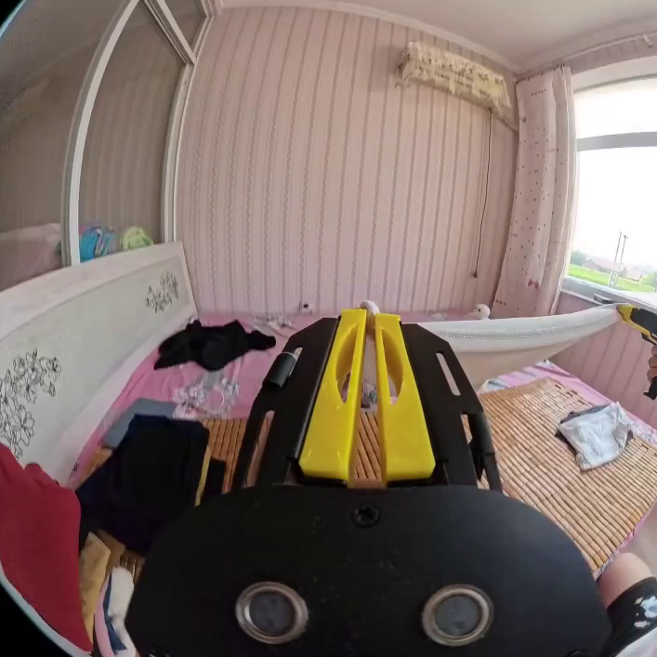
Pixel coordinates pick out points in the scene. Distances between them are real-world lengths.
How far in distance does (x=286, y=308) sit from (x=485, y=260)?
197.7 cm

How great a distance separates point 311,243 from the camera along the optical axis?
1.992 metres

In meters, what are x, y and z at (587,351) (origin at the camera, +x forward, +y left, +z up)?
(1.440, -2.075, -0.240)

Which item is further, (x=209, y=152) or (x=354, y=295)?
(x=354, y=295)

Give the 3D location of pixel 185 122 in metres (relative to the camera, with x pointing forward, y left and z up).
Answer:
(1.449, 1.158, 1.480)

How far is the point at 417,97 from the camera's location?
151.7 centimetres

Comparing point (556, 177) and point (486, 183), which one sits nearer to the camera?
point (556, 177)

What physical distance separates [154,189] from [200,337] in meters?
1.196

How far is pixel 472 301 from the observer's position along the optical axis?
2395 millimetres

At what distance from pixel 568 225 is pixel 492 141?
41.34 inches

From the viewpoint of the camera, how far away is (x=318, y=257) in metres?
2.056

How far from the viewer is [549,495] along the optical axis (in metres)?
0.583

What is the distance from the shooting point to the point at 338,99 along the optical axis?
1.510 meters

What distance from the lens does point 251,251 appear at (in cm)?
195.6

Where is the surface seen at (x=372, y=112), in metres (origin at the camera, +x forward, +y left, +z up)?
(1.568, -0.266, 1.643)

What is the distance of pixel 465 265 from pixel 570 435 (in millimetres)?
1884

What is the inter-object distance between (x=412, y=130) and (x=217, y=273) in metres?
1.931

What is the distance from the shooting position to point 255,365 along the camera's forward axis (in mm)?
1472

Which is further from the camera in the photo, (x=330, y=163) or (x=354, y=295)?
(x=354, y=295)

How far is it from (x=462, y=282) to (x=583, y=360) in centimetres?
136.2

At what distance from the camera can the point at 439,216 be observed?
1.999 meters
